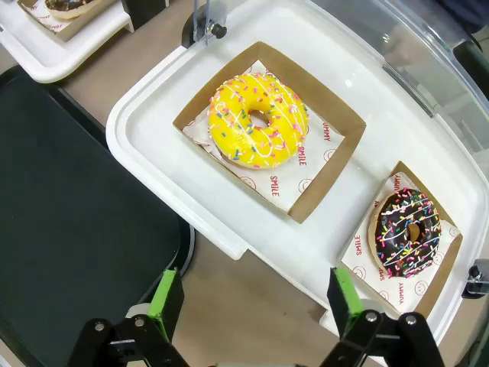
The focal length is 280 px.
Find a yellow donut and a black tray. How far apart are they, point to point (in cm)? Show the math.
Yellow donut: pixel (254, 147), depth ~ 23.1 cm
Black tray: pixel (89, 240), depth ~ 23.3 cm
Offset in the image plane ~ 17.9 cm
Depth offset = 23.3 - 23.1 = 0.2 cm
Total distance = sqrt(offset in the image plane**2 + depth offset**2) = sqrt(17.9**2 + 0.2**2) = 17.9 cm
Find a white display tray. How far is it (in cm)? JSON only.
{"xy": [228, 214], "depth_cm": 24.6}
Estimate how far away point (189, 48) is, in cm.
25.3
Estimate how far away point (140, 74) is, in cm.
26.9
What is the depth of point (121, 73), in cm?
26.5
